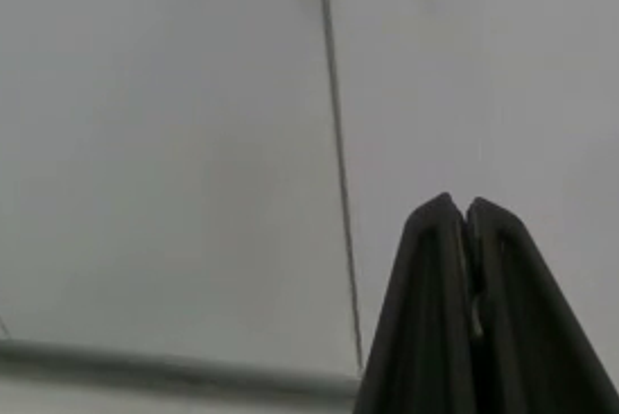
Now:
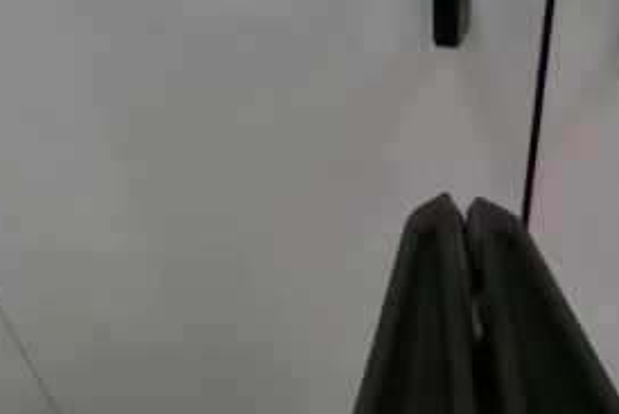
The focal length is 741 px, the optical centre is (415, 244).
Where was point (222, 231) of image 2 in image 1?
[101, 84]
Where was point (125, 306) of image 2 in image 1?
[30, 170]
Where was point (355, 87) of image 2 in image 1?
out of view
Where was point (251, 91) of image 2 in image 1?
out of view
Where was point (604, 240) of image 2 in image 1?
[385, 55]
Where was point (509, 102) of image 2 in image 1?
out of view
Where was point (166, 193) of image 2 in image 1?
[52, 54]
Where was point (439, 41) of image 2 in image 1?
out of view
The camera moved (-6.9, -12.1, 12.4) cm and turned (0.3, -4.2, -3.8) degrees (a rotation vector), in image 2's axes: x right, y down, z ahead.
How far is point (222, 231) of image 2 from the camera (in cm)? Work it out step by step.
In image 1: (101, 84)
Lens distortion: small
Without the rotation = (101, 84) rotated by (-0.3, 4.2, 3.8) degrees = (174, 74)
Disparity in y = 74 − 231 = -157 px
Pixels from centre = 74 − 244 = -170 px
Depth = (focal length × move down − pixels from centre × move ahead) / disparity = (741 × (-12.1) − (-170) × 12.4) / (-157) = (-8966.1 − (-2108)) / (-157) = -6858.1 / (-157) = 43.7 cm
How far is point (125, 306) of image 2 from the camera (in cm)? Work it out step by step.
In image 1: (30, 170)
Lens distortion: small
Without the rotation = (30, 170) rotated by (-0.3, 4.2, 3.8) degrees = (102, 154)
Disparity in y = 154 − 306 = -152 px
Pixels from centre = 154 − 244 = -90 px
Depth = (focal length × move down − pixels from centre × move ahead) / disparity = (741 × (-12.1) − (-90) × 12.4) / (-152) = (-8966.1 − (-1116)) / (-152) = -7850.1 / (-152) = 51.6 cm
